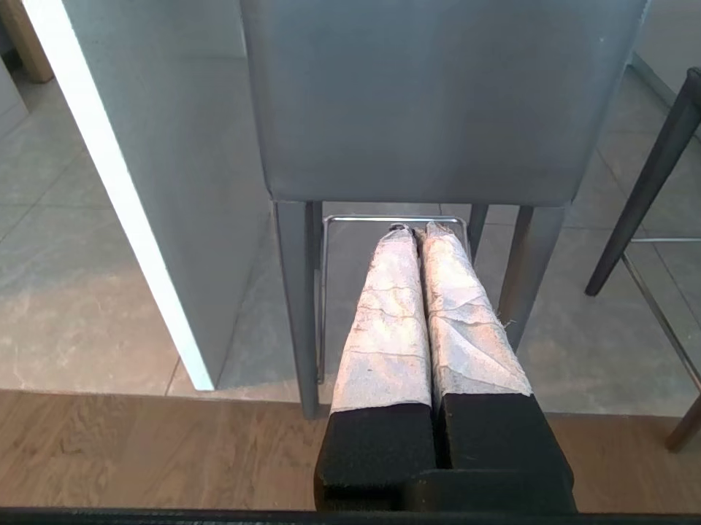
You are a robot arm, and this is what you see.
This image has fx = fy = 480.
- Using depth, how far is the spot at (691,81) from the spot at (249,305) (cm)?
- 102.4 centimeters.
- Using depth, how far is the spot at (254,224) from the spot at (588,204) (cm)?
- 103.8 centimeters.
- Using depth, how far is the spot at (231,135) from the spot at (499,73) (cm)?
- 69.2 centimeters.
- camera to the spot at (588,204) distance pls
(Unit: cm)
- 147.1 centimeters.
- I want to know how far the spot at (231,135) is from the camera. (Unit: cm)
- 102.2 centimeters.
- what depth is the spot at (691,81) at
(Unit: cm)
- 81.2 centimeters.
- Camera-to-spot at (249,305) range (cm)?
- 117.1 centimeters.
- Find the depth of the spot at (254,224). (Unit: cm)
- 125.8 centimeters.
